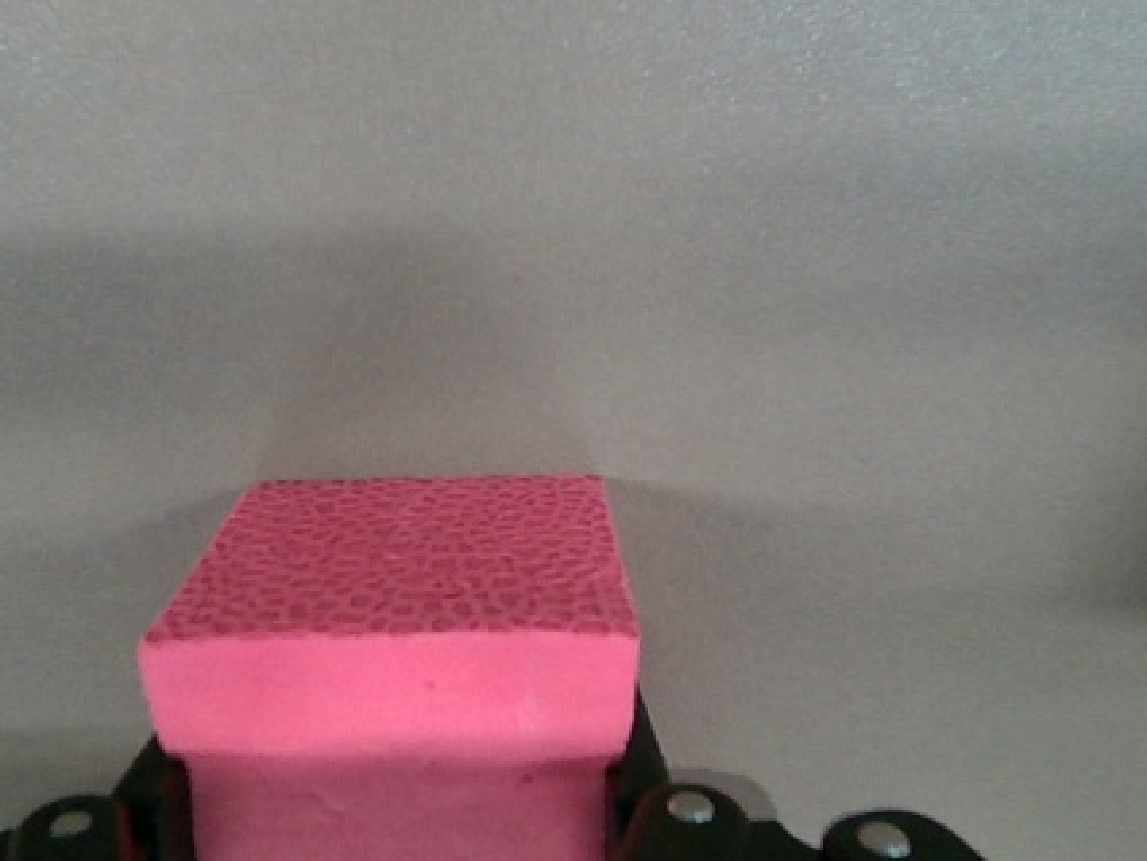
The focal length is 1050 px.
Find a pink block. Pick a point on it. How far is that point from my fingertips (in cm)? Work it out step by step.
Where the fingertips would meet: at (412, 713), depth ≈ 16.4 cm
Pink block: at (387, 673), depth ≈ 11.8 cm
Forward = object depth − fingertip depth = 11.8 − 16.4 = -4.6 cm
Right of the fingertips ≈ 0.0 cm
Down from the fingertips ≈ -2.1 cm
Total distance = √(forward² + right² + down²) = √((-4.6)² + 0.0² + (-2.1)²) = 5.1 cm
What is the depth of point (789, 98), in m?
0.164
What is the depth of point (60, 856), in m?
0.107
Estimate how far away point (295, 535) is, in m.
0.150
